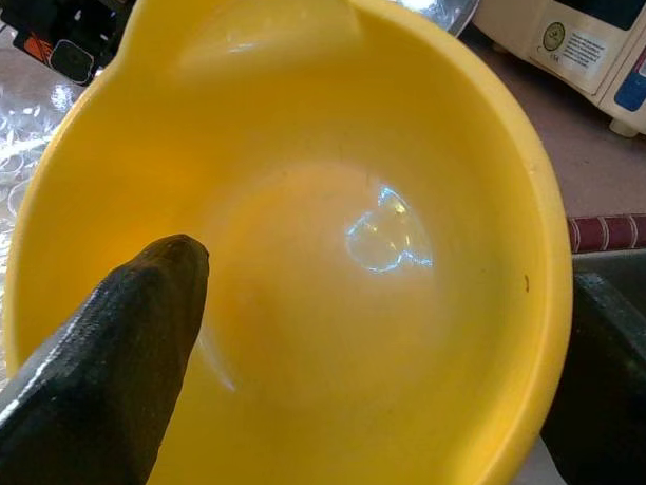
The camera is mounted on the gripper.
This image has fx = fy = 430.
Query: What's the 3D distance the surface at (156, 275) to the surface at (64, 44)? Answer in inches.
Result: 6.2 inches
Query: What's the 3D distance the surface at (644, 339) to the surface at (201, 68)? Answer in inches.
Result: 4.3 inches
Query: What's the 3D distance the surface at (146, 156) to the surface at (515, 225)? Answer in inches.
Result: 3.8 inches
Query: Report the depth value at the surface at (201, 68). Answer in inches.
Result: 4.2 inches
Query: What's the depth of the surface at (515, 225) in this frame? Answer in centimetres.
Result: 6.8 centimetres
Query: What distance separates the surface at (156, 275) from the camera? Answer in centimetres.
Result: 7.3 centimetres
